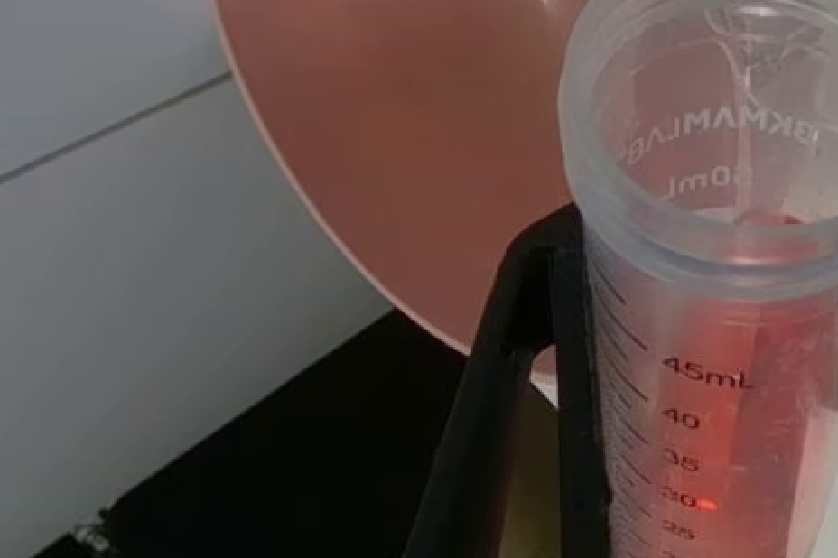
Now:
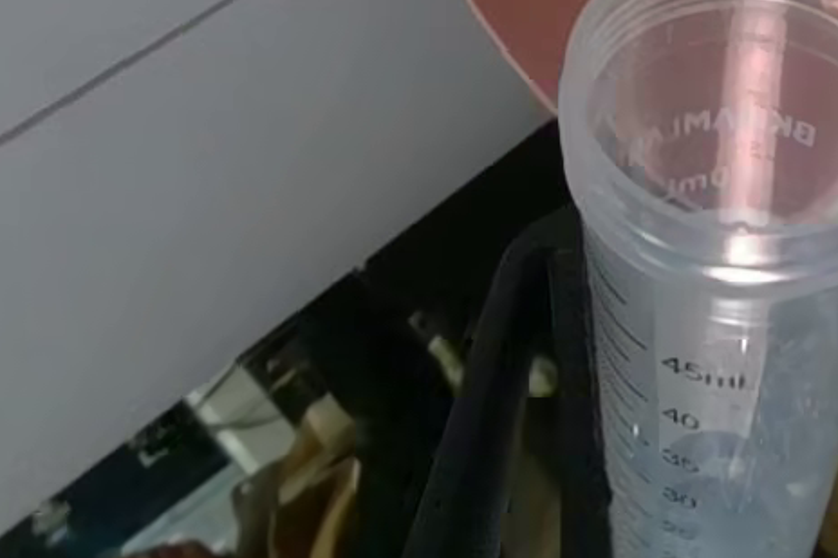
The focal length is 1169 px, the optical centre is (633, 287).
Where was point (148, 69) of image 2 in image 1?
out of view
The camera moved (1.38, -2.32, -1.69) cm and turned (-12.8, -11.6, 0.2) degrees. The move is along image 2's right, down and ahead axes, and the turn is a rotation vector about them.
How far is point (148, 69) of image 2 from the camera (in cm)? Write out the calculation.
In image 1: out of view, so can't triangulate
Depth by eye ≈ 40.5 cm
